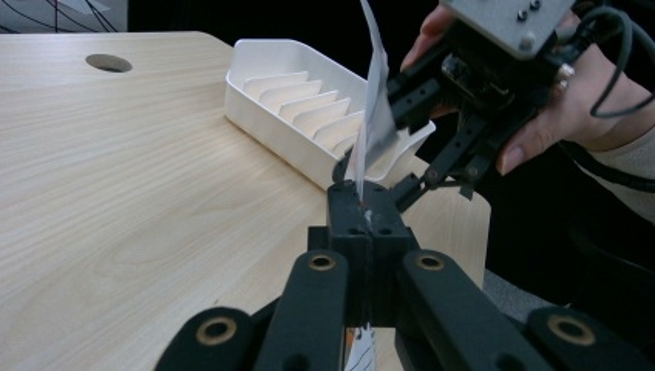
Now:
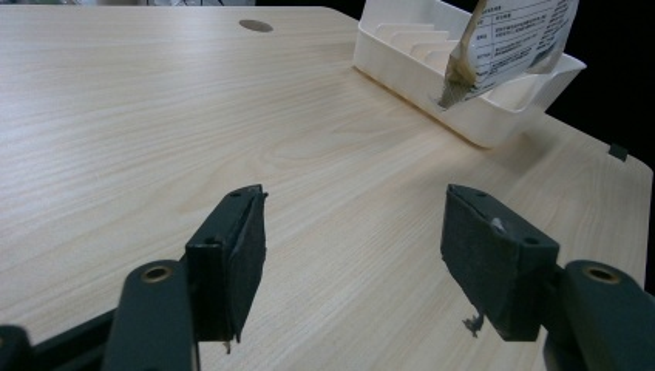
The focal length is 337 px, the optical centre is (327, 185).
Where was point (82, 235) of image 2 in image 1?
out of view
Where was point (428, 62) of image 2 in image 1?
[297, 124]
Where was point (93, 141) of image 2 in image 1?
out of view
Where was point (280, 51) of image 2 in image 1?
[138, 101]
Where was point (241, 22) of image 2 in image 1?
[90, 58]
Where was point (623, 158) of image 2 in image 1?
[470, 197]
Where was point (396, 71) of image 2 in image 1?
[266, 130]
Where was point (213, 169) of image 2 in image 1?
[25, 301]
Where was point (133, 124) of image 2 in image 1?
out of view
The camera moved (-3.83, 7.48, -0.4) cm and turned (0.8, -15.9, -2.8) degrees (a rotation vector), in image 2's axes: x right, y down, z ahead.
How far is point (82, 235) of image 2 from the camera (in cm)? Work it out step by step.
Match in image 1: out of view, so can't triangulate
Estimated depth ≈ 17.5 cm
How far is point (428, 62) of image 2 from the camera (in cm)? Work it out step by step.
Match in image 1: (297, 124)
Lens distortion: small
Corrected for the turn = (297, 124) rotated by (-0.8, 15.9, 2.8) degrees = (394, 129)
Parallax in y = 129 - 62 = 67 px
Pixels from centre = 129 - 185 = -56 px
Depth = (focal length · move down - pixels from centre · move ahead) / parallax = (337 · 7.48 - (-56) · (-0.4)) / 67 = (2520.76 - 22.4) / 67 = 2498.36 / 67 = 37.3 cm
